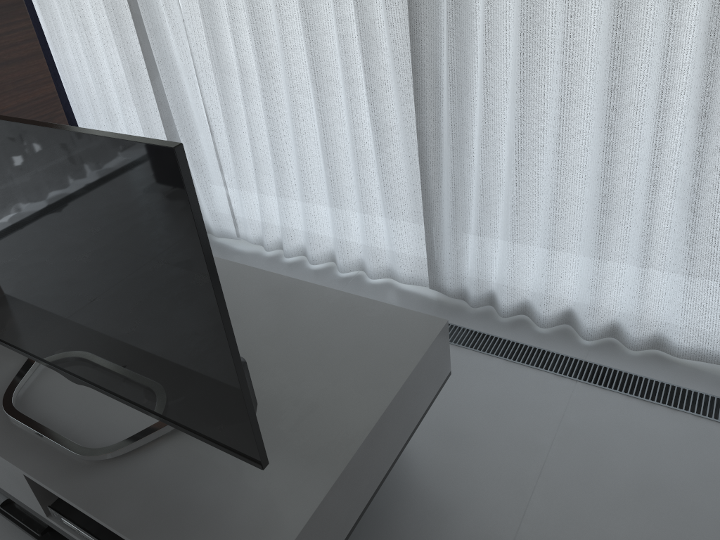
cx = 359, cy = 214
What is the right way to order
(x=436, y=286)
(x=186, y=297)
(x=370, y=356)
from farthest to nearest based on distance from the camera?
(x=436, y=286)
(x=370, y=356)
(x=186, y=297)

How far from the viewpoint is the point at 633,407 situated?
201cm

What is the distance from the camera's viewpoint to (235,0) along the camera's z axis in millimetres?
2476

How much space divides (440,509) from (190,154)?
1.99 m

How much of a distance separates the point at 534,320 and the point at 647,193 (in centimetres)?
71

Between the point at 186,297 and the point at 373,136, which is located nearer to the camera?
the point at 186,297

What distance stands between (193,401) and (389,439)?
1.65 ft

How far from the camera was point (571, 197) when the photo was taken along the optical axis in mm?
2100

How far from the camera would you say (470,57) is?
2.05 m

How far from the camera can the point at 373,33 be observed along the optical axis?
221 cm

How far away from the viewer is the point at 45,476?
4.59 feet

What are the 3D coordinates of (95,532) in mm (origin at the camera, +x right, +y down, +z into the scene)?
(-595, 715, 1396)

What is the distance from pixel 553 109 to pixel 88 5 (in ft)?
7.37

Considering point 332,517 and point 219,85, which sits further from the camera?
point 219,85

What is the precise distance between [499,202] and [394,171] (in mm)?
432

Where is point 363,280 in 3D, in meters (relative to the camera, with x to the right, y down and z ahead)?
(0.02, 0.30, 2.80)

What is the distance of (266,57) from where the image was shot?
2501 millimetres

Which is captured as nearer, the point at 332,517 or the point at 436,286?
the point at 332,517

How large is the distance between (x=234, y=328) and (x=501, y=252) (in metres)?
1.07

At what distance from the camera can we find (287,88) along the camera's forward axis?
8.26 ft

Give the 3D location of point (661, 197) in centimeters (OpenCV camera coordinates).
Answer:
(94, -5, 193)

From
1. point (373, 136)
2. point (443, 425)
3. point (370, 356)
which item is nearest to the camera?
point (370, 356)

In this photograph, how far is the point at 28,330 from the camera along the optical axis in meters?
1.55
